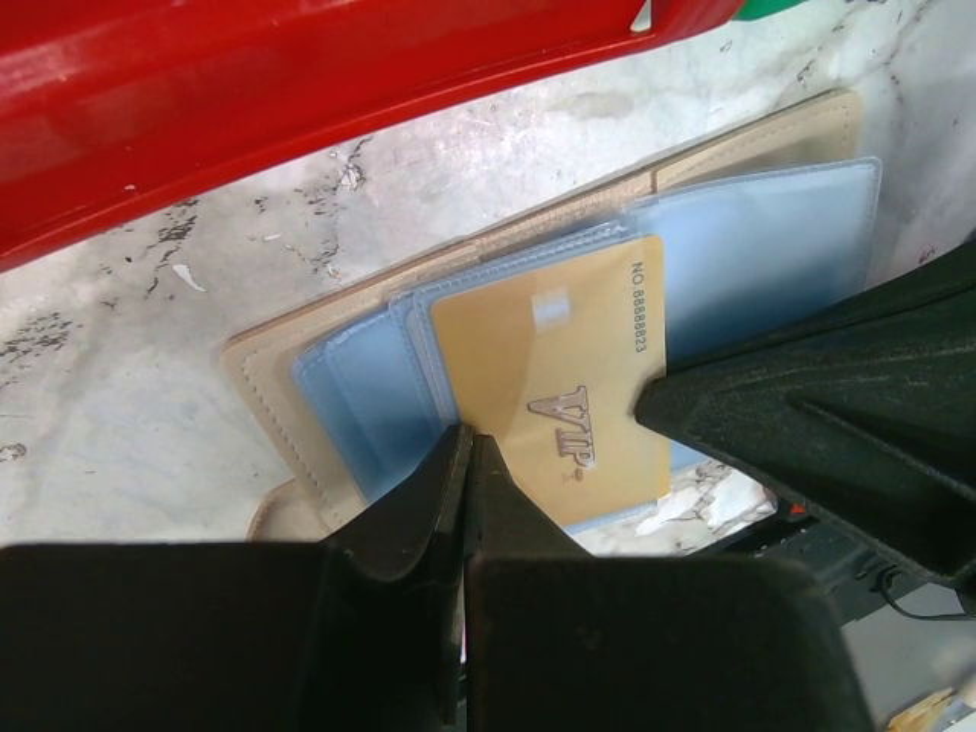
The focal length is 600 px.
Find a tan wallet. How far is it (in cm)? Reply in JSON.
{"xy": [815, 130], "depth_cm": 14.6}
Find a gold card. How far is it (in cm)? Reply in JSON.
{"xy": [551, 349], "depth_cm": 14.2}
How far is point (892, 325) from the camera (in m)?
0.128
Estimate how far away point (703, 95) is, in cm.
13.2
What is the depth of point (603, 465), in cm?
17.0
